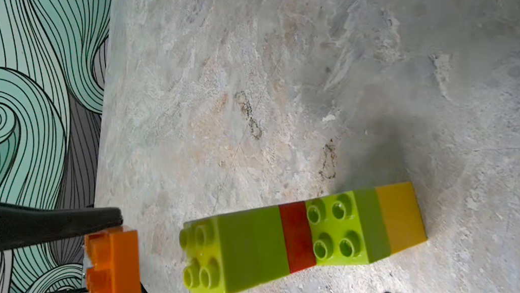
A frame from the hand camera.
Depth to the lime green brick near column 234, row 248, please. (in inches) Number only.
6.0
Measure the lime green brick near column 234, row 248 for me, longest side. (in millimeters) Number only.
47
